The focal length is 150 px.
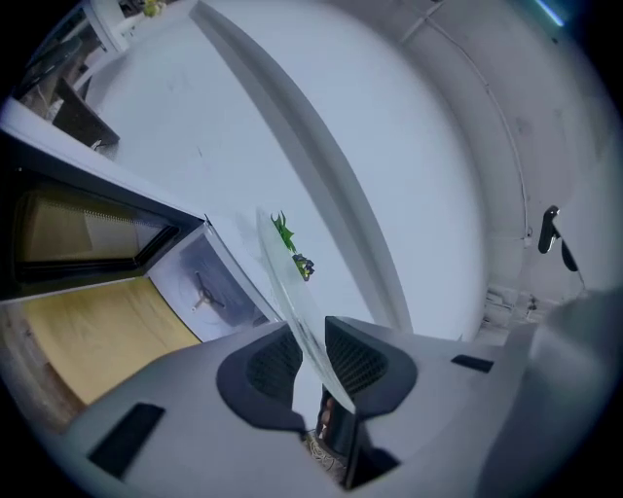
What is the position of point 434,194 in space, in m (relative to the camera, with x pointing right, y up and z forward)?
(0.612, 0.277, 0.587)

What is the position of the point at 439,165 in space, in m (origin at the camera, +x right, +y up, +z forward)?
(0.681, 0.449, 0.579)

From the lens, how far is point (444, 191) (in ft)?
1.963

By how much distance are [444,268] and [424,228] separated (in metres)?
0.294

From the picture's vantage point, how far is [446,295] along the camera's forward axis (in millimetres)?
681

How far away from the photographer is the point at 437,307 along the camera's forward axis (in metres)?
0.679

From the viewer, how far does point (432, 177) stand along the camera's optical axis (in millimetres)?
576

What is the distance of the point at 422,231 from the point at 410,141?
0.440m

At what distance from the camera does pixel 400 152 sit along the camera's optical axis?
53.2 centimetres

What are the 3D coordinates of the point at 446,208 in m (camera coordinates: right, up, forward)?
(0.715, 0.218, 0.611)

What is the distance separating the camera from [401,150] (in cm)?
53.2

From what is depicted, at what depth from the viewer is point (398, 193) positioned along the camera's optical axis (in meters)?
0.550

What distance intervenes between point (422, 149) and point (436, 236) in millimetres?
452

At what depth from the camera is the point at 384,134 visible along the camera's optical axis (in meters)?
0.512

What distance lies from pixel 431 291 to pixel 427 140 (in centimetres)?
81.3

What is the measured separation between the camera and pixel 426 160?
0.562 meters

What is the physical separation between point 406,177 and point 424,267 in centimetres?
44.0
